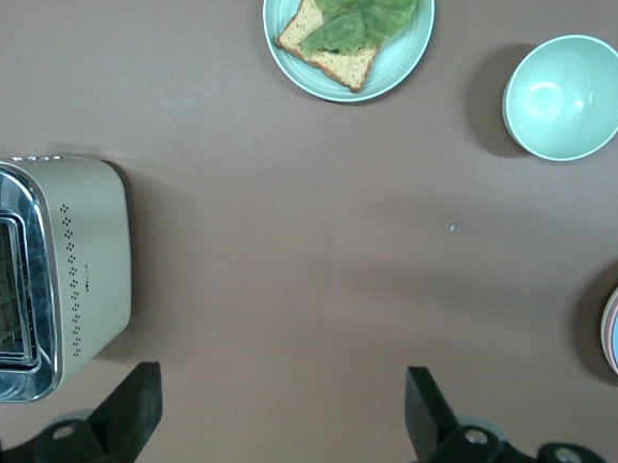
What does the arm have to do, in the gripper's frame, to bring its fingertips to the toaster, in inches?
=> left: 9.5 in / up: 1.3 in / forward: 9.2 in
